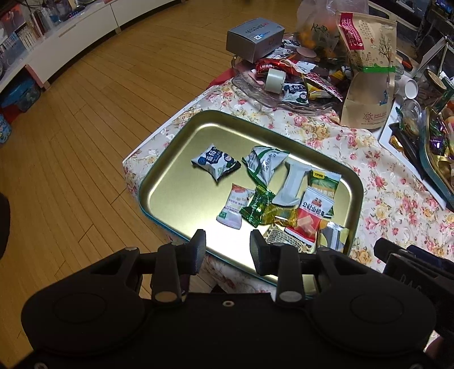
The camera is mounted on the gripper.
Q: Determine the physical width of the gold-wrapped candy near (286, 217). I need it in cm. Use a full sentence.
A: Width-wise, the gold-wrapped candy near (286, 217) comes in at 2.5cm.
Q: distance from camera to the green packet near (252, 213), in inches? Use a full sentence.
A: From the lens, the green packet near (252, 213) is about 11.3in away.
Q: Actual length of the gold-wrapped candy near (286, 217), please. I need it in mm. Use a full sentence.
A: Physically, the gold-wrapped candy near (286, 217) is about 49mm in length.
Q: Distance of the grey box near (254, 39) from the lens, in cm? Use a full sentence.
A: Relative to the camera, the grey box near (254, 39) sits at a depth of 34.9cm.
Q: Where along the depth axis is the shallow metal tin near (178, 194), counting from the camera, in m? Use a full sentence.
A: The shallow metal tin near (178, 194) has a depth from the camera of 0.306m.
